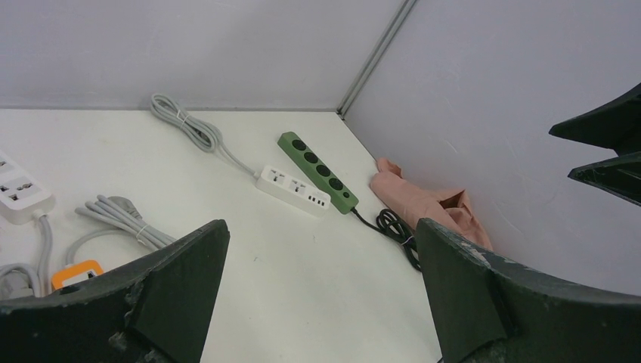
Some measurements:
Question: For my depth test, please say which of point (166, 123) and point (411, 115) is the farther object.
Answer: Point (411, 115).

Question: What's the camera's distance to point (193, 308)?
Answer: ~10.9 cm.

Question: What's the extra depth of point (509, 201) beyond point (590, 133)?
Answer: ~41.2 cm.

Question: is point (239, 79) closer than 100 cm to the camera
Answer yes or no.
Answer: Yes.

Question: Work out how far point (525, 169) is from the camera's viewpoint.
Answer: ~76.5 cm.

Question: In the actual world, point (509, 201) is how far from point (525, 169)?
Answer: ~8.7 cm.

Question: Estimate, in the real 3D scene, the distance from point (193, 308) to point (166, 123).
Answer: ~65.3 cm.

Question: Find the distance between point (239, 79) and point (411, 115).
Answer: ~48.8 cm.

